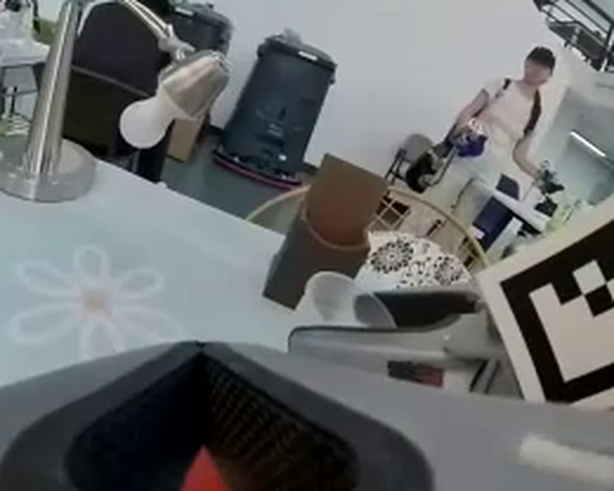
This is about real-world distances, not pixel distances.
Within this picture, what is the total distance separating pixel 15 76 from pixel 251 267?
1857mm

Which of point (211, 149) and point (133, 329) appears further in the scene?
point (211, 149)

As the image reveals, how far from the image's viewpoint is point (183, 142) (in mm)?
2181

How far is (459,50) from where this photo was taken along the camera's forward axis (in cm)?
284.8

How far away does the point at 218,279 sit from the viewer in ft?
1.273

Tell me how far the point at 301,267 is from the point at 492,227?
1919 millimetres

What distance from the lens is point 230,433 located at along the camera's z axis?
0.320 ft

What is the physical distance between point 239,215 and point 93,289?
1743mm

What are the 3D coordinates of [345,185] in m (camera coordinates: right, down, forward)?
(0.045, -0.066, 0.408)

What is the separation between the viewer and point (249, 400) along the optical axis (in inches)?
3.54

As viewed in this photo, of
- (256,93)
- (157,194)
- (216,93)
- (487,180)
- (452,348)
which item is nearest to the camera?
(452,348)

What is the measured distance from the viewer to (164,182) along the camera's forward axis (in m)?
1.914

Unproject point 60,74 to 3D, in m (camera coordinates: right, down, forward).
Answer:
(-0.274, -0.190, 0.305)

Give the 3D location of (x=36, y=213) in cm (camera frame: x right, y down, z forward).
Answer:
(-28.8, -2.3, 31.3)

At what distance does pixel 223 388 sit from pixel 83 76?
1121mm

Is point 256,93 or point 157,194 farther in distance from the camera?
point 256,93

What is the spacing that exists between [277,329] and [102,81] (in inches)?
37.48

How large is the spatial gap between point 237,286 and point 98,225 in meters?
0.173

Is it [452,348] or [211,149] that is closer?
[452,348]

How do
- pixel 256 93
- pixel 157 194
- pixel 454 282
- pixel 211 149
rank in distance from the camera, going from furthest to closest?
pixel 211 149, pixel 256 93, pixel 454 282, pixel 157 194

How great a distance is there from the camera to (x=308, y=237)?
37.8cm

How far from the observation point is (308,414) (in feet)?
0.255

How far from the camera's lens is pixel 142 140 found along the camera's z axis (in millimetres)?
313
